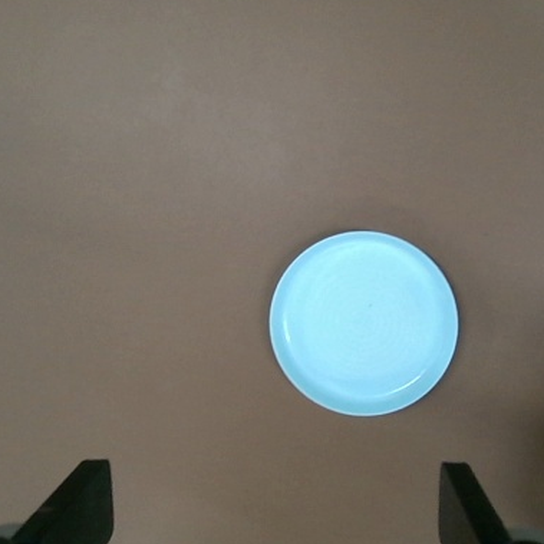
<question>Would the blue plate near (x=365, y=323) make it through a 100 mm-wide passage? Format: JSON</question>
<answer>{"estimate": false}</answer>
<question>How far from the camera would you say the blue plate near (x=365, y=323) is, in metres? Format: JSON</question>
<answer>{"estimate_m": 0.565}</answer>
